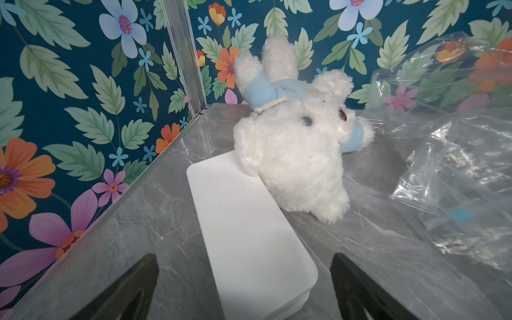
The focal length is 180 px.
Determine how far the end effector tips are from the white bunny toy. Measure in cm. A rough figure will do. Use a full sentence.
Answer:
Right now, the white bunny toy is 13 cm from the gripper tips.
